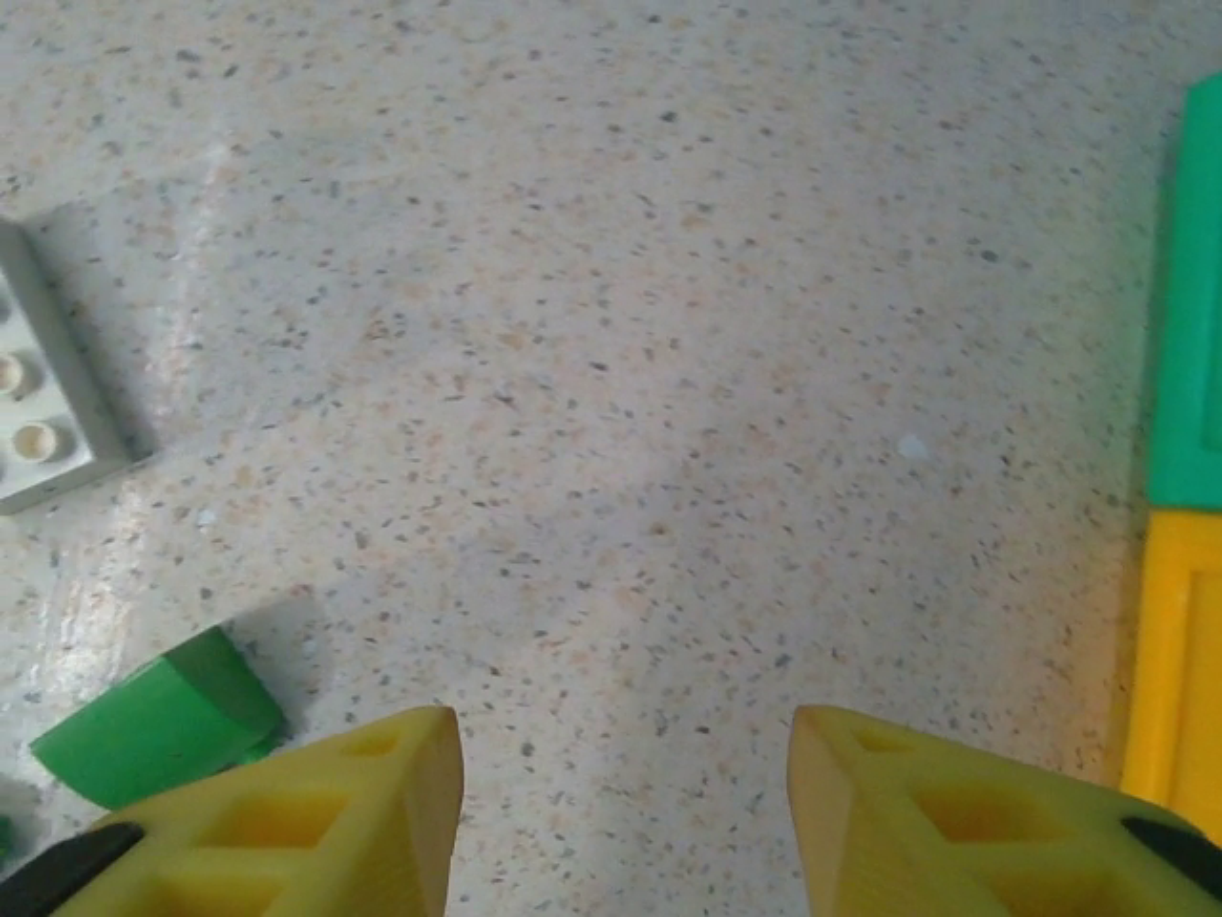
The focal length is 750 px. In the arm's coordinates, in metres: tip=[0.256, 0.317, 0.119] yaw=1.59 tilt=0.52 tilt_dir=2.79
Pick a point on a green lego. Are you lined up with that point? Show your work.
Green lego: pixel (193, 715)
Spot straight below the gripper: (540, 607)
Offset right in the picture ~ -0.077 m
Offset up in the picture ~ -0.017 m
Picture right, in the arm's axes = (cos(yaw), sin(yaw)) = (cos(1.59), sin(1.59)) = (-0.019, 1.000)
Picture up, in the arm's axes = (-sin(yaw), cos(yaw)) = (-1.000, -0.019)
Move = offset right * picture right + offset up * picture up = -0.077 * (-0.019, 1.000) + (-0.017) * (-1.000, -0.019) = (0.018, -0.077) m
Goal = tip + move = (0.256, 0.317) + (0.018, -0.077) = (0.274, 0.240) m
Length of the move = sqrt(0.018**2 + (-0.077)**2) = 0.079 m
Lined up (within 0.02 m)? 0.079 >= 0.02, so no
